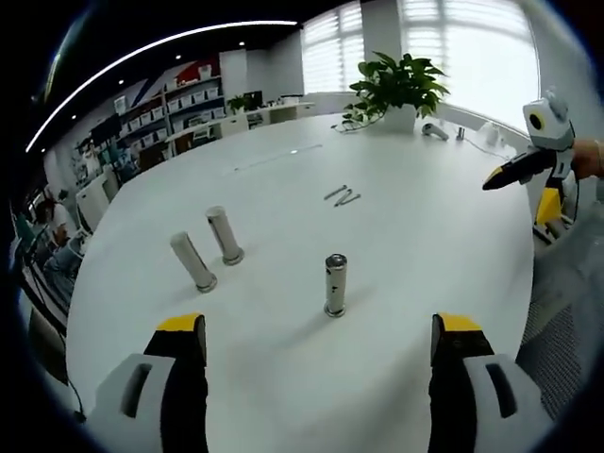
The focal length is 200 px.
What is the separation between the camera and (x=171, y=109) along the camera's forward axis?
3101mm

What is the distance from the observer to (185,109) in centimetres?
333.5

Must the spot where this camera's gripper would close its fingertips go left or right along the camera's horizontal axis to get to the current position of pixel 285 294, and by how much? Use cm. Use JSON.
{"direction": "left", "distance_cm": 3.1}

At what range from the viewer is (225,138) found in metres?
0.852

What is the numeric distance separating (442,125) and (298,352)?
1.372 meters

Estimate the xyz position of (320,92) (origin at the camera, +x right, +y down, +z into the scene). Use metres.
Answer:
(0.098, -2.663, 3.173)

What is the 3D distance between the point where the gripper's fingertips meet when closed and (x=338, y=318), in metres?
0.043

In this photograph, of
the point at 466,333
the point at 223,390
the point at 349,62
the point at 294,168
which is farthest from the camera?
the point at 349,62

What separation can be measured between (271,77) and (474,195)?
18.596 ft

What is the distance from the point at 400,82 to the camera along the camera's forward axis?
54.7 cm

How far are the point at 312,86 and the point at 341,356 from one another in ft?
14.122

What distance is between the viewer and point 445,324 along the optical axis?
81 millimetres

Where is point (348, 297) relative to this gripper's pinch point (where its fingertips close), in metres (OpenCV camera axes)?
(0.026, 0.001, 0.053)

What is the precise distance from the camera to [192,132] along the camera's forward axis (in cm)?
347.7

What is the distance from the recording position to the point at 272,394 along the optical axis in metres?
0.104

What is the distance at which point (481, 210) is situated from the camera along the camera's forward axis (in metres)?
0.257

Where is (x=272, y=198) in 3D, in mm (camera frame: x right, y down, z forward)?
(-69, -51, 313)

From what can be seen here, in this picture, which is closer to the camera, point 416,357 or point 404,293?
point 416,357

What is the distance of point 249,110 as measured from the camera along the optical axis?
2.890 meters

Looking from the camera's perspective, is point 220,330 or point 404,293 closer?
point 220,330

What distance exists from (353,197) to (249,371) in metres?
0.263

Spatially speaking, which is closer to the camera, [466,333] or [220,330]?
[466,333]

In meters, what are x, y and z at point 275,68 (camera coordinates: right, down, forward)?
(-1.024, -4.132, 3.771)

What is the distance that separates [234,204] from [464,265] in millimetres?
342

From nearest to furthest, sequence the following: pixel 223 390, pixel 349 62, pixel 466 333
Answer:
pixel 466 333 < pixel 223 390 < pixel 349 62

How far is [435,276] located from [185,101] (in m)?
5.385

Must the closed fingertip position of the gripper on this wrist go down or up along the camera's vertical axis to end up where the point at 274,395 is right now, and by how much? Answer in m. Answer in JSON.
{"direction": "down", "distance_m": 0.059}
